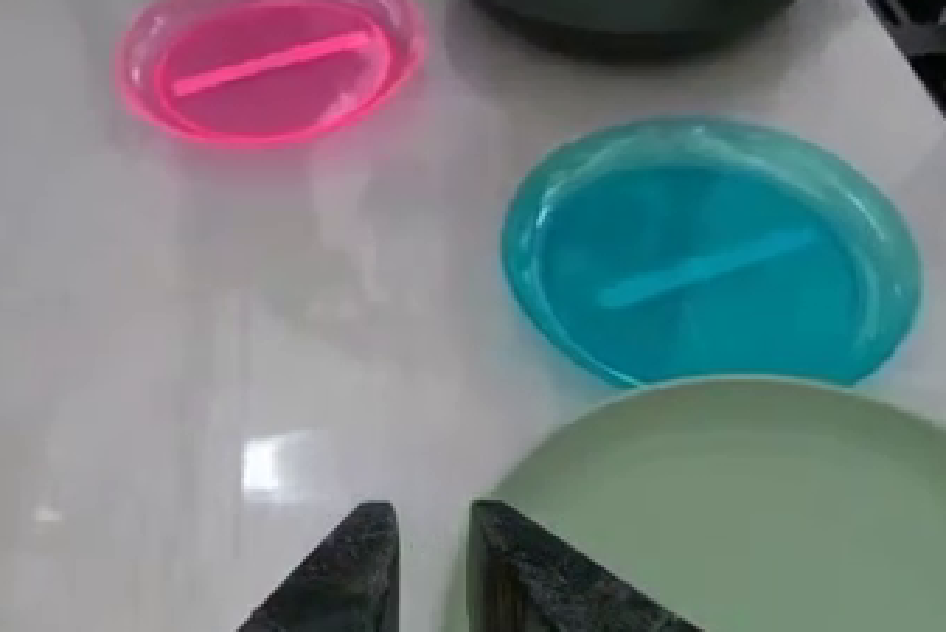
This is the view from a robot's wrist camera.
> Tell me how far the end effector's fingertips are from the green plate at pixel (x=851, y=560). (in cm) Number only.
23.2
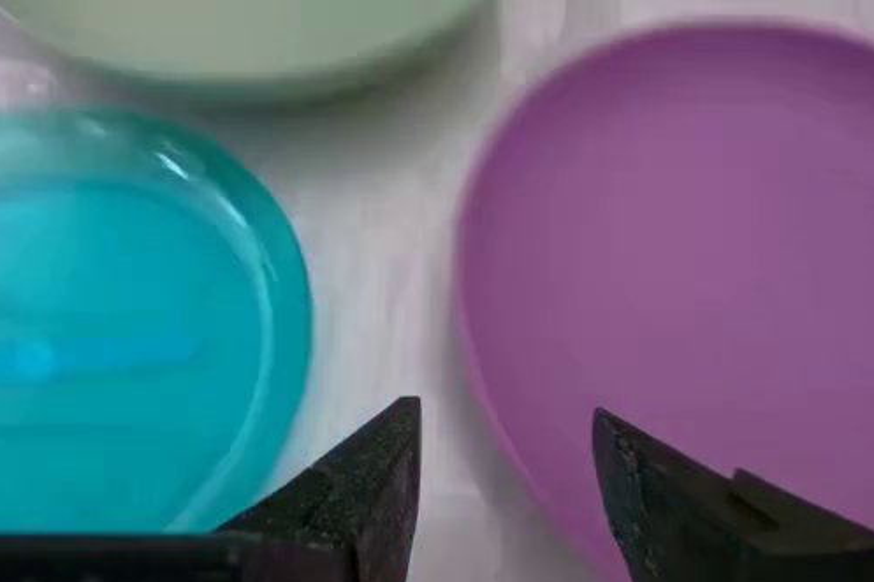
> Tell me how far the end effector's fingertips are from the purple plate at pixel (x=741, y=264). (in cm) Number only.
11.1
